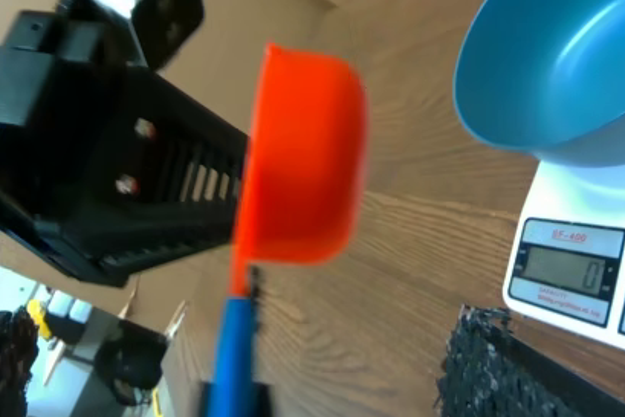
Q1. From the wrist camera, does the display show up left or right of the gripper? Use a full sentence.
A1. To bring the tool in line with the display, nudge it right.

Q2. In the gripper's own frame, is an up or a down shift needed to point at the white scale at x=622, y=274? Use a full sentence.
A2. For pointing at the white scale at x=622, y=274, the required vertical shift in the gripper's frame is down.

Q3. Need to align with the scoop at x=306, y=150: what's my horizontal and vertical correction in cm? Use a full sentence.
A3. The gripper is lined up with the scoop at x=306, y=150 once it moves 1.4 centimeters right and 2.4 centimeters up.

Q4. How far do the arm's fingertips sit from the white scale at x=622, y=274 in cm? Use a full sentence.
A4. From the fingertips, the distance to the white scale comes to 26.9 centimeters.

